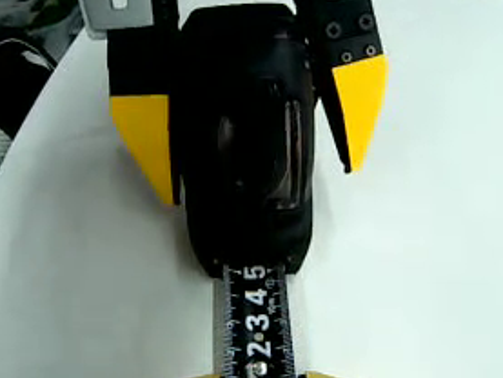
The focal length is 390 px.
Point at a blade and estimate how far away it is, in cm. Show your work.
Pixel: (258, 333)
Endpoints: (227, 340), (291, 340)
Span in pixels = 291 - 227 = 64 px
Actual span ≈ 2.2 cm
Distance from the camera = focal length × actual span / span in pixels = 390 × 2.2 / 64 = 13.4 cm
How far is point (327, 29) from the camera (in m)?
0.121
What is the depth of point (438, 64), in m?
0.257
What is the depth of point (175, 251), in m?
0.168
